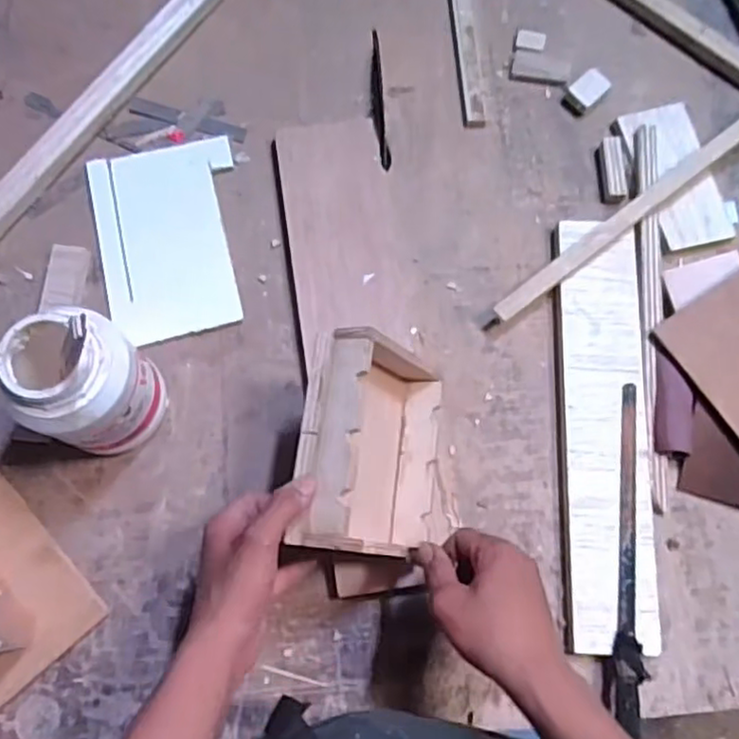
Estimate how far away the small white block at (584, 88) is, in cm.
70.5
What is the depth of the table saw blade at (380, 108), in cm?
70.4
